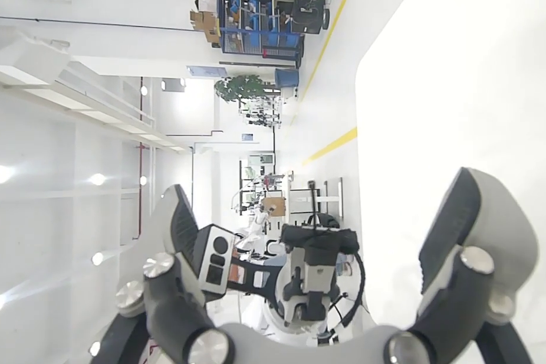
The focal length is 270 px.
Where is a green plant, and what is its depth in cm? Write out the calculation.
Pixel: (243, 87)
Edge pixels: (215, 91), (264, 84)
Size in pixels = √((264 - 215)² + (91 - 84)²) = 49 px
Real size ≈ 111.0 cm
Distance from the camera = focal length · real size / size in pixels = 270 · 111.0 / 49 = 611.6 cm
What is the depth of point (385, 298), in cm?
49.9
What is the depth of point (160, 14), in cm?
471.8
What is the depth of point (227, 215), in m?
7.183
